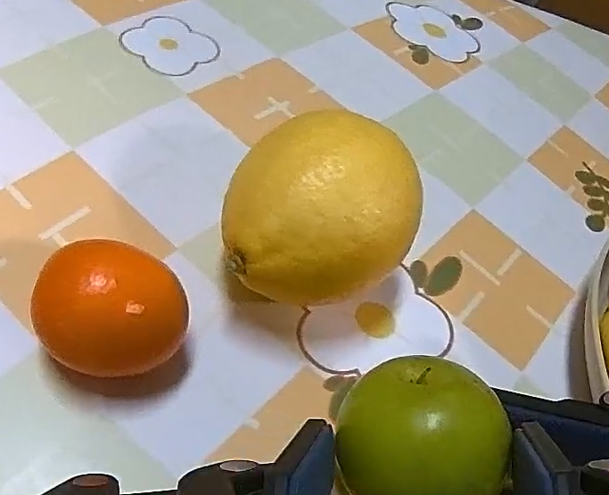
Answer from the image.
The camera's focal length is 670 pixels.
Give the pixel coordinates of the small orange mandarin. (111, 309)
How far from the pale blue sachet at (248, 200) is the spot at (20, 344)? Not in frame.
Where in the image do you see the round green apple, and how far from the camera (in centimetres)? (423, 440), 13.7 cm
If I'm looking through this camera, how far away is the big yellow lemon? 17.5 cm.
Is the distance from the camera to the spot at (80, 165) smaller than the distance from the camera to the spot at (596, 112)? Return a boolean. True
